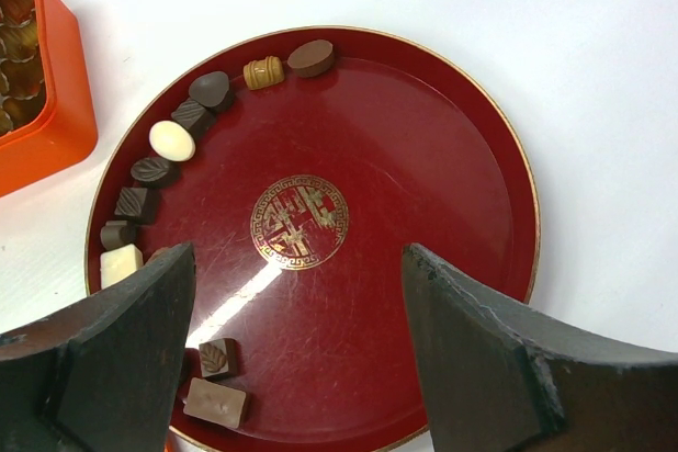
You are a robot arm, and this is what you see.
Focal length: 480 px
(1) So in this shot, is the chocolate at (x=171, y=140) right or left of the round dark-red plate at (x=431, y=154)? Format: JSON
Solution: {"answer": "left"}
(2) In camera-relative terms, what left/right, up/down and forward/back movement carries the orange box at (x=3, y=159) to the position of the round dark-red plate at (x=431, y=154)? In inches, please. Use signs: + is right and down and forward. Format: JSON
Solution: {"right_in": 12.6, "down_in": 0.0, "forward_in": -1.3}
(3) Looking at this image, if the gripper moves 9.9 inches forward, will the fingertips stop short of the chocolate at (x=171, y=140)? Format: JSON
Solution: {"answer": false}
